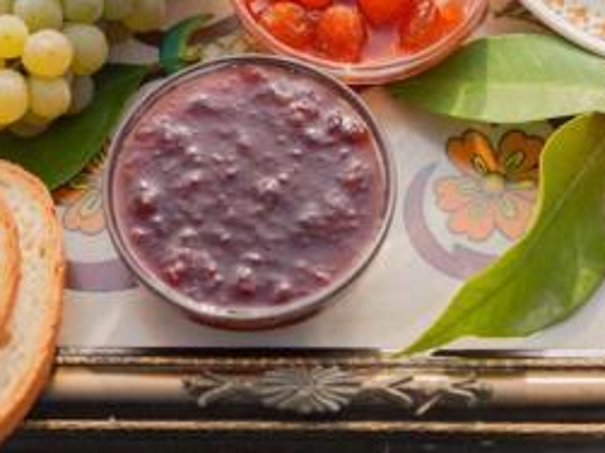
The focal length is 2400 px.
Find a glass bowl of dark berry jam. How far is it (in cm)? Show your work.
Location: (249, 191)
Edges: (107, 210), (391, 169)
Span in the image = sqrt((391 - 107)^2 + (210 - 169)^2) = 287 px
Real span ≈ 9.6 cm
Distance = focal length * real span / span in the image = 2400 * 9.6 / 287 = 80.3 cm
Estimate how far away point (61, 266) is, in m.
0.818
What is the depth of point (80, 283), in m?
0.834
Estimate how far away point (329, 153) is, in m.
0.812
